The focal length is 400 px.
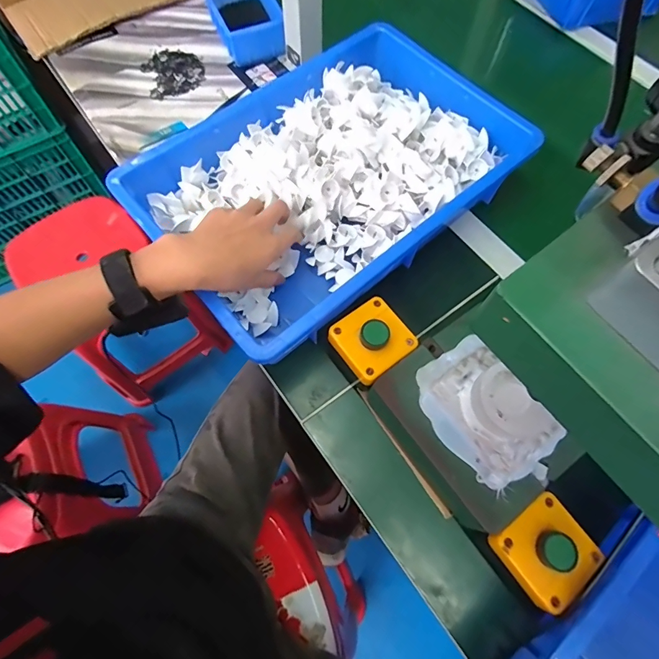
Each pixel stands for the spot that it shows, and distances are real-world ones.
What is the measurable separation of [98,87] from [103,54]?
0.249ft

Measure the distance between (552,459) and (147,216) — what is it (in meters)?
0.518

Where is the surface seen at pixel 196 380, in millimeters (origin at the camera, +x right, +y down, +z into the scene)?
(-404, 153, 1206)

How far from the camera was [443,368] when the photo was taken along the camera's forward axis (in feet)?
1.227

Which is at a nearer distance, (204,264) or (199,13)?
(204,264)

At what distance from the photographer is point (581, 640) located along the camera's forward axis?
0.287 metres

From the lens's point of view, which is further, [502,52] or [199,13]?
[502,52]

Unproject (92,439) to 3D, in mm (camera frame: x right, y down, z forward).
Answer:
(-644, 299, 1079)

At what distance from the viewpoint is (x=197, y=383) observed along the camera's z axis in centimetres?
120.5

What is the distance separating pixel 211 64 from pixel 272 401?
0.540 meters

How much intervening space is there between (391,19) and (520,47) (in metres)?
1.073

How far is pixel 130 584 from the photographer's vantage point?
1.292ft

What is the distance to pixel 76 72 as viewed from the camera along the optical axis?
60.7 cm

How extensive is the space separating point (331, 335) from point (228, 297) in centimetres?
13.1

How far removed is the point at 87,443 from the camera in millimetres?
1071

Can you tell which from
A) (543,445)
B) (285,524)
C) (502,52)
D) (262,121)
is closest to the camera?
(543,445)

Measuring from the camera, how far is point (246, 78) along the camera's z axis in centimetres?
63.5

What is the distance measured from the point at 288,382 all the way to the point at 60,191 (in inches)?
46.29

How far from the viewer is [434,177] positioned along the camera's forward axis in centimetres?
47.0

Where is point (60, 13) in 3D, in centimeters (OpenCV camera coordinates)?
(-47.7, -56.0, 70.5)

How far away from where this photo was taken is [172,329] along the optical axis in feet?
4.662

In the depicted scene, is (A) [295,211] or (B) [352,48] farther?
(B) [352,48]

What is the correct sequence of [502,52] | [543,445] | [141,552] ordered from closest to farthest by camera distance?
1. [543,445]
2. [141,552]
3. [502,52]
